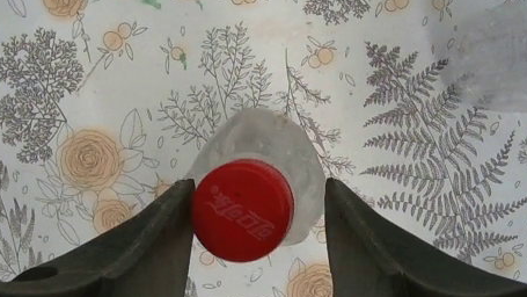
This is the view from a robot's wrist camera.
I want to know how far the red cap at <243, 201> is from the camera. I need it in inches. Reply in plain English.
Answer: Seen from the camera, the red cap at <243, 201> lies at a depth of 5.0 in.
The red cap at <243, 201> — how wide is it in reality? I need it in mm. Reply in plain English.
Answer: To fit around the red cap at <243, 201>, the fingers should spread 28 mm.
